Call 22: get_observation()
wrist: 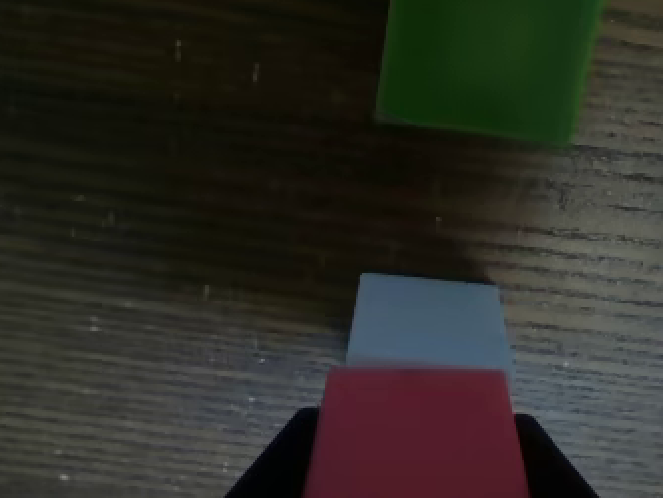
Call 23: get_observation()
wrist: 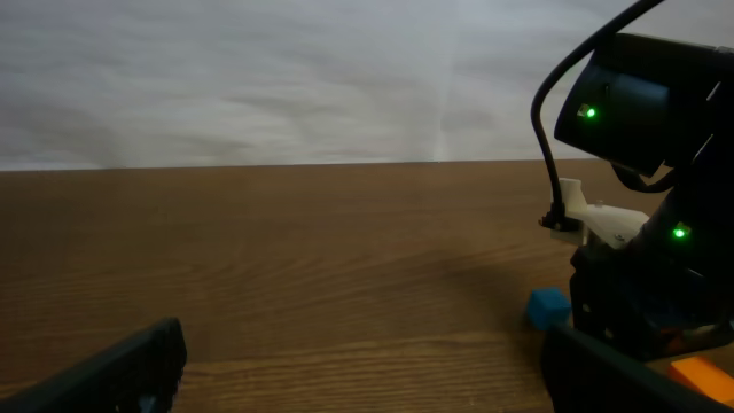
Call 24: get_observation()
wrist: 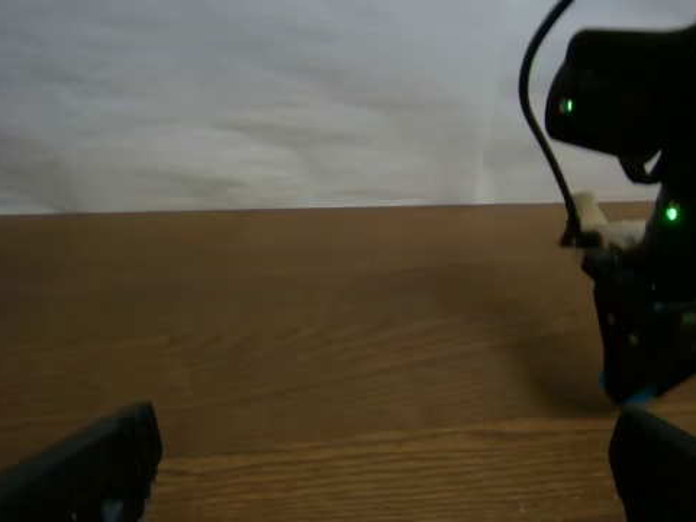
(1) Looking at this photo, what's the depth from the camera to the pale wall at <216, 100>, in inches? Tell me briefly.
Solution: The pale wall at <216, 100> sits 22.2in from the camera.
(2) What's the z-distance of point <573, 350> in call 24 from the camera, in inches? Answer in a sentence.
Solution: From where the picture was taken, point <573, 350> in call 24 is about 15.4in away.
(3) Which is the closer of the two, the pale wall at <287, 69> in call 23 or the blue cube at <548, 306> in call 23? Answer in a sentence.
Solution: Between the pale wall at <287, 69> in call 23 and the blue cube at <548, 306> in call 23, the one that comes first in depth is the blue cube.
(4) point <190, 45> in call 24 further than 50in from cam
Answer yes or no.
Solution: no
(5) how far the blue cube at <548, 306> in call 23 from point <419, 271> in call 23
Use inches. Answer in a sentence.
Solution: The distance separating the blue cube at <548, 306> in call 23 and point <419, 271> in call 23 is roughly 5.1in.
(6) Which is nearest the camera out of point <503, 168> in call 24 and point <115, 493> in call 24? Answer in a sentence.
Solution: Of point <503, 168> in call 24 and point <115, 493> in call 24, the shallower in depth is point <115, 493> in call 24.
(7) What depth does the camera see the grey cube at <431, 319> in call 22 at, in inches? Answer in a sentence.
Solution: Relative to the camera, the grey cube at <431, 319> in call 22 sits at a depth of 4.3in.
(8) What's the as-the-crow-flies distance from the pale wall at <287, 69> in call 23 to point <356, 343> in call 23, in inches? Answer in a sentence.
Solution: The Euclidean distance from the pale wall at <287, 69> in call 23 to point <356, 343> in call 23 measures 16.5in.
